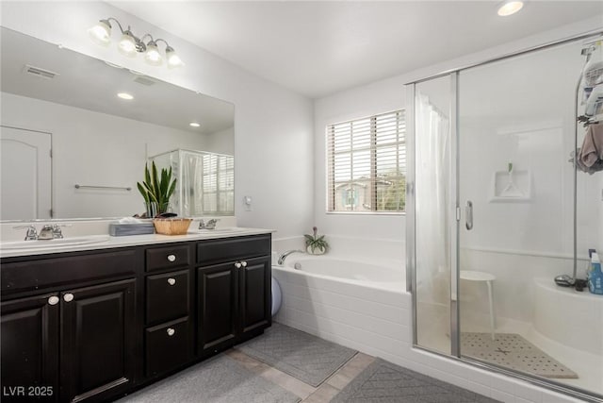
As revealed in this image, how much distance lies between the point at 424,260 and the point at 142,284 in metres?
1.83

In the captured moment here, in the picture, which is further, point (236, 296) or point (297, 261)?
point (297, 261)

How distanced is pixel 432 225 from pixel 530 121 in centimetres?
129

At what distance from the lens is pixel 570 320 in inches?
72.0

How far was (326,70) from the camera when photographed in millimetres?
2779

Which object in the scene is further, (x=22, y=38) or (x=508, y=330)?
(x=508, y=330)

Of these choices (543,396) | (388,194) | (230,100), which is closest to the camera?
(543,396)

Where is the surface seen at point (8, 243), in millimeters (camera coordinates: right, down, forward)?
(-1522, 220, 1365)

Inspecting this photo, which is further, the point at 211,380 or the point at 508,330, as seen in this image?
the point at 508,330

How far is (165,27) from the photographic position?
206cm

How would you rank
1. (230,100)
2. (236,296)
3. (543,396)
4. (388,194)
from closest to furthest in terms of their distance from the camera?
(543,396)
(236,296)
(230,100)
(388,194)

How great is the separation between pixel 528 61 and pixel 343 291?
2.43m

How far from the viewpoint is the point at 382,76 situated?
9.63 ft

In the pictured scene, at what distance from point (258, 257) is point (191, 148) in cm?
111

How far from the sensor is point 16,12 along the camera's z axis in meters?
1.48

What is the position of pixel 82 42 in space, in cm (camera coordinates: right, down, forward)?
(-142, -103, 171)

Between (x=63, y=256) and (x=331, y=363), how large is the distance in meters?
1.67

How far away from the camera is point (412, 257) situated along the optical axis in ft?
6.10

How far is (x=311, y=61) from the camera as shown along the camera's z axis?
260cm

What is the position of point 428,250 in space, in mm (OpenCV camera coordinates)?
(923, 357, 1918)

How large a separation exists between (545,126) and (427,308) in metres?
1.76

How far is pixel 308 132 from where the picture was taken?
3.53 metres

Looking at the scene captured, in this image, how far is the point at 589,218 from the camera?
1981 mm
